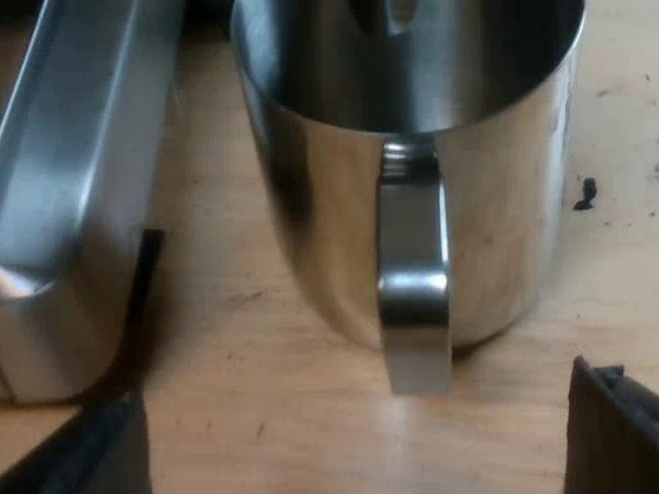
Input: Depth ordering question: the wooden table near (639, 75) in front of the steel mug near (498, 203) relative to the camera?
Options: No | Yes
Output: No
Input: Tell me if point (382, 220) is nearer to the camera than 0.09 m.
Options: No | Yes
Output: No
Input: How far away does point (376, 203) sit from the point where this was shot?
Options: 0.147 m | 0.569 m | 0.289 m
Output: 0.147 m
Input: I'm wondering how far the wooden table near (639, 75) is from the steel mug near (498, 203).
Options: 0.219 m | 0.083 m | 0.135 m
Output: 0.135 m
